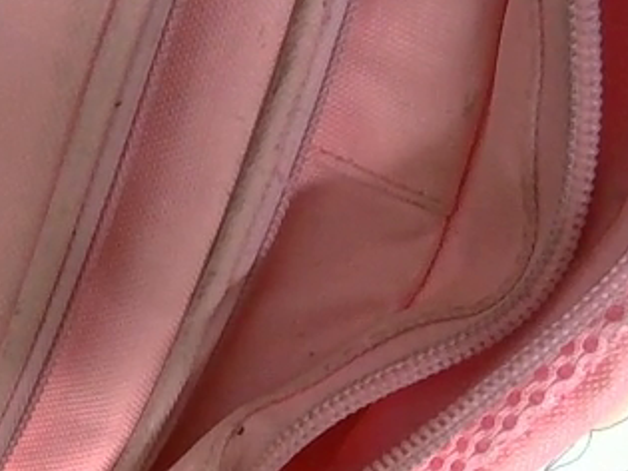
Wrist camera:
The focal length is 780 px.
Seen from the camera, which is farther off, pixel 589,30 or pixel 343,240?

pixel 343,240

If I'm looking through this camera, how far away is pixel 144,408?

around 12.2 cm

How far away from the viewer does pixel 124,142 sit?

around 11.2 cm

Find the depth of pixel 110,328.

around 11.9 cm

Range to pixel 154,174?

around 11.6 cm

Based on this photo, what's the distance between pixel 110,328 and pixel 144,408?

around 1.4 cm

